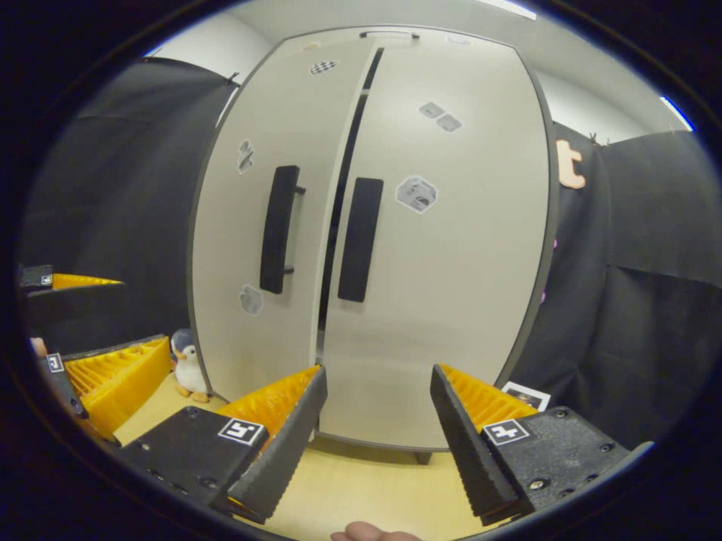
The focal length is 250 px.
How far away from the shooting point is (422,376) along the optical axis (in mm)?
266

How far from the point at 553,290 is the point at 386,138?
97.0cm

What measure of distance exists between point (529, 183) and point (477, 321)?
0.649 feet

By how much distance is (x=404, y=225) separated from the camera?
238 mm

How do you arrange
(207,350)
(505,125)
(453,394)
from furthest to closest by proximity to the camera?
(207,350) > (505,125) > (453,394)

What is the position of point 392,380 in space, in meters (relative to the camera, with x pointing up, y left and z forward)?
(-0.158, -0.039, 0.274)

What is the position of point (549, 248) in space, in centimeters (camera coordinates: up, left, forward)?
(3.3, -22.7, 22.5)

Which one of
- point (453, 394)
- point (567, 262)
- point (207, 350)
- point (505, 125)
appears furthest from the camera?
point (567, 262)

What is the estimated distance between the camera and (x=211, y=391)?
1.215 feet

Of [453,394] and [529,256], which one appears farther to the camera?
[529,256]

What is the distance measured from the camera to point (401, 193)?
9.12 inches

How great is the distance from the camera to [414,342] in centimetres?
26.0

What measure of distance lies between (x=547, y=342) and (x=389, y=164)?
108.6 cm

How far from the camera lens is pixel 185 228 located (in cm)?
56.5

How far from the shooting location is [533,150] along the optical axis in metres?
0.204

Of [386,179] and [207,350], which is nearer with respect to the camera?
[386,179]

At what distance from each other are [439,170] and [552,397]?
1366mm

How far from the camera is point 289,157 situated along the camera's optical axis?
0.230 metres

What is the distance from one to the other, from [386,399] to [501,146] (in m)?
0.392

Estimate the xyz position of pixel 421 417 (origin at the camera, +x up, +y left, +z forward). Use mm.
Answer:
(-244, -85, 282)

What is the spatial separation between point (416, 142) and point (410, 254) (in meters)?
0.141

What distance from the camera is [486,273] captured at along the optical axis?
23.7 cm

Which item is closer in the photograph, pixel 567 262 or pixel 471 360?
pixel 471 360
